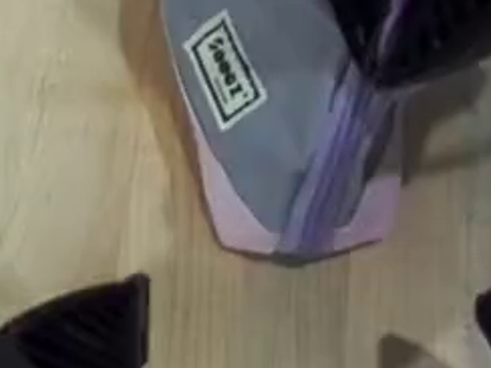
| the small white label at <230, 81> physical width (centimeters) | 1.7 |
